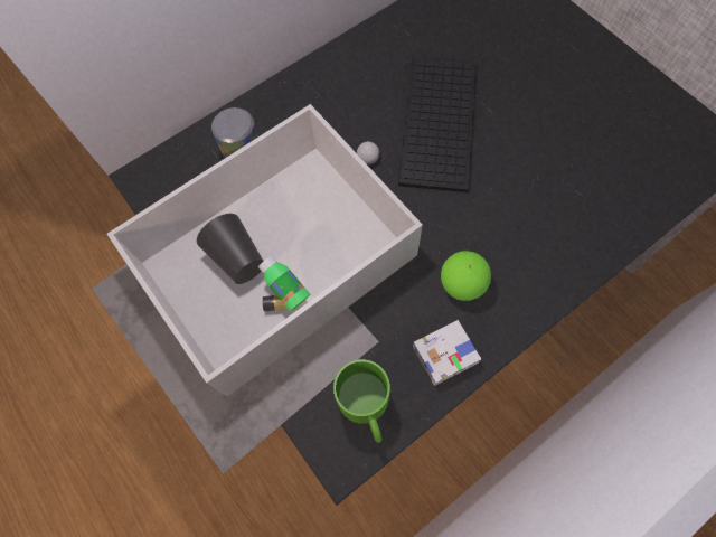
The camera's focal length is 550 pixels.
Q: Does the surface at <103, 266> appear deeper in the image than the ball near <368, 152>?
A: Yes.
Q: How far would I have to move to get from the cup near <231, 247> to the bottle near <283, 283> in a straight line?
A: About 10.9 centimetres.
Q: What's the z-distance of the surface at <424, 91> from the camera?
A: About 109.6 centimetres.
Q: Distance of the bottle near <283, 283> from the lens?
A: About 88.5 centimetres.
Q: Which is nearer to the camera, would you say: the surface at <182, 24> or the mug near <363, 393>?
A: The mug near <363, 393>.
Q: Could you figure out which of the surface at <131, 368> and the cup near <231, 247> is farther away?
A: The surface at <131, 368>.
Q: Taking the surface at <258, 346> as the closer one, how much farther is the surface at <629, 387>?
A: About 13.7 centimetres.
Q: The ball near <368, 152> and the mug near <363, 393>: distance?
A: About 43.3 centimetres.
